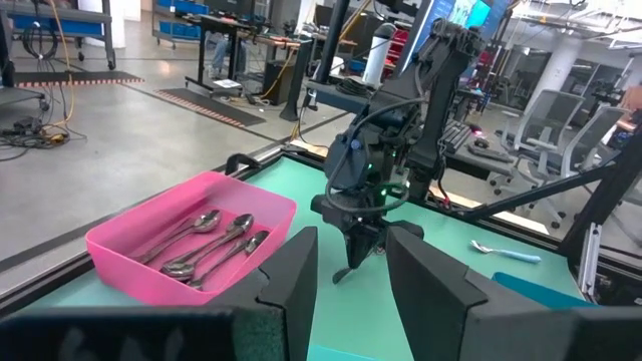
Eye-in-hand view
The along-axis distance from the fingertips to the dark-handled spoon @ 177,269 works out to two hundred eighty-six millimetres.
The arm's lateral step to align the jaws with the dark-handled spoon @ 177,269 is two hundred sixteen millimetres to the left.
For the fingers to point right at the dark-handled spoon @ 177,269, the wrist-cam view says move down.
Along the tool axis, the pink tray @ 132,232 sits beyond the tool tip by three hundred six millimetres.
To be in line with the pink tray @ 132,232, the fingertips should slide two hundred eighty-one millimetres to the left.
